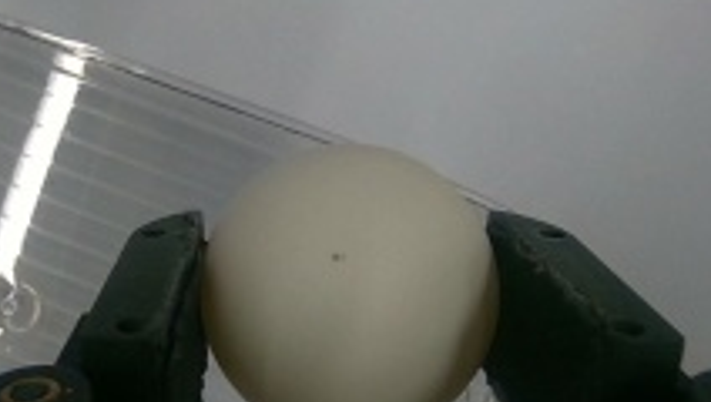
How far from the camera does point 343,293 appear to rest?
0.243ft

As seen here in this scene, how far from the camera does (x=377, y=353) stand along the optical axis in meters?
0.074

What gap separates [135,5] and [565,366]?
7.42 inches

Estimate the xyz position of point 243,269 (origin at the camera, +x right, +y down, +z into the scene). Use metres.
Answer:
(-0.012, 0.007, 0.078)

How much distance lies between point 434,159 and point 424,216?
0.480ft

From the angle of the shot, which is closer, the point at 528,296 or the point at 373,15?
the point at 528,296

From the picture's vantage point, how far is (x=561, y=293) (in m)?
0.072

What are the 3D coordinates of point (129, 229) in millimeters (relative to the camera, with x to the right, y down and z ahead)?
(-70, 9, 219)

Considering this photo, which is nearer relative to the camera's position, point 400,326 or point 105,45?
point 400,326

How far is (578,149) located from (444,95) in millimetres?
44

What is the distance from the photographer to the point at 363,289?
74 millimetres

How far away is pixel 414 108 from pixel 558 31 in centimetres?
4.8

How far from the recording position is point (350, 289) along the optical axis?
74 millimetres

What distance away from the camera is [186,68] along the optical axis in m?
0.220

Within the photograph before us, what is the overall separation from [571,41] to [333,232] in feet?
0.562

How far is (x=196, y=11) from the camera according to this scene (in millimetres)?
219

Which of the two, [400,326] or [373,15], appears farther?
[373,15]

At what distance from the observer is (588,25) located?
0.742ft

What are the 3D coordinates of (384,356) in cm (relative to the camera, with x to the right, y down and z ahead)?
(0.3, 1.6, 7.4)

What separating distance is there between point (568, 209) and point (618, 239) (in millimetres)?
18

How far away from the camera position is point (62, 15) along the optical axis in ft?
0.713
